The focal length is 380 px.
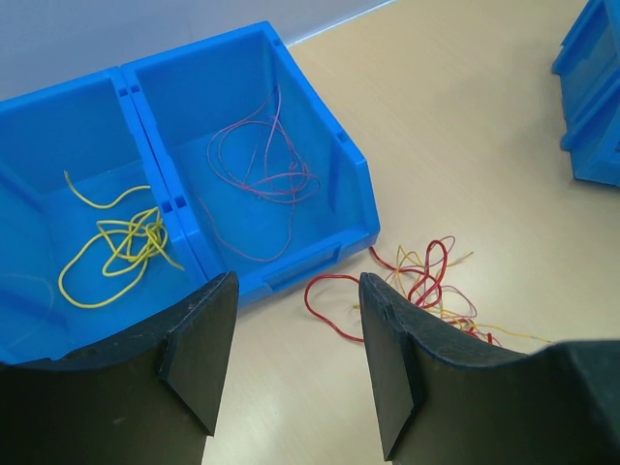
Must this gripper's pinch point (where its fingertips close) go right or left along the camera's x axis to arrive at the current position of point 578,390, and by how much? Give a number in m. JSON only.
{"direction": "right", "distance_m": 0.029}

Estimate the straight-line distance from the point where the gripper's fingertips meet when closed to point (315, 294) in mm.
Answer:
220

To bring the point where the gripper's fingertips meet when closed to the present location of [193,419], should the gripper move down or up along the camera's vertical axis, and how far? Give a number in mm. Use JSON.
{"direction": "down", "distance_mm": 31}

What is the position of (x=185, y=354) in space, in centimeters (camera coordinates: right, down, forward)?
(-3.1, 2.8, 9.1)

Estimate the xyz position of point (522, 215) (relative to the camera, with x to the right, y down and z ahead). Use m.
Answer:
(0.227, -0.024, 0.407)

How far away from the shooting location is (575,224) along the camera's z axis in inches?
15.85

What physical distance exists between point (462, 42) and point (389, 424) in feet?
1.921

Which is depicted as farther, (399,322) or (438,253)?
(438,253)

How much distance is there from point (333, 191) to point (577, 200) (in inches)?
10.93

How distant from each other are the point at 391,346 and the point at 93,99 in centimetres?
37.8

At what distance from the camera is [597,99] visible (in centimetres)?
39.2

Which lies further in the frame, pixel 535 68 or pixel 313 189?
pixel 535 68

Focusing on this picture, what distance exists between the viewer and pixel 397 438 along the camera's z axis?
89mm

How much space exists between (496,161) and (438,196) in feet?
0.297

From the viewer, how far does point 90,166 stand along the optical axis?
1.344 feet

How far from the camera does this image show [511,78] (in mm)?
506

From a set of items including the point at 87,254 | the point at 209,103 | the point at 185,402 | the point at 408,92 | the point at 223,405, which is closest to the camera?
the point at 185,402

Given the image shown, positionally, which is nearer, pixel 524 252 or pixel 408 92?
pixel 524 252

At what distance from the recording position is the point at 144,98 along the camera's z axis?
0.331 metres

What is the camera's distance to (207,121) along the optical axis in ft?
1.430

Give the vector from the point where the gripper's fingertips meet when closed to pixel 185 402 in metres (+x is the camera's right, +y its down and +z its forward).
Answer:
(-0.025, 0.024, -0.059)

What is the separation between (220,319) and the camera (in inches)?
4.92

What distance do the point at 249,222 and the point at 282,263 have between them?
9.7 cm

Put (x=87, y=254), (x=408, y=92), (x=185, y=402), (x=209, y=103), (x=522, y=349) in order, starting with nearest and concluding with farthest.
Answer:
(x=185, y=402)
(x=522, y=349)
(x=87, y=254)
(x=209, y=103)
(x=408, y=92)

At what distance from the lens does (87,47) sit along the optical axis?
398 mm

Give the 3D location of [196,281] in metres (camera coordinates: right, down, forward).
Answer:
(-0.089, 0.033, 0.289)

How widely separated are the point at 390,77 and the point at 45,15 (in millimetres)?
388
